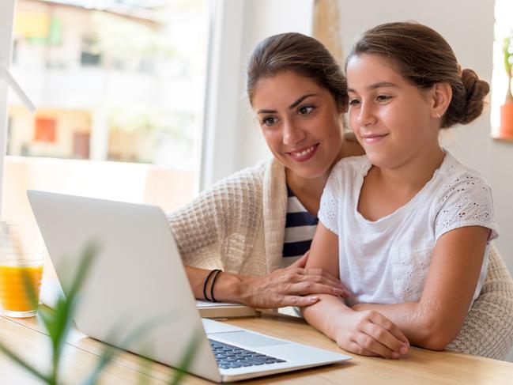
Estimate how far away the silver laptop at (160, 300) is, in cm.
81.7
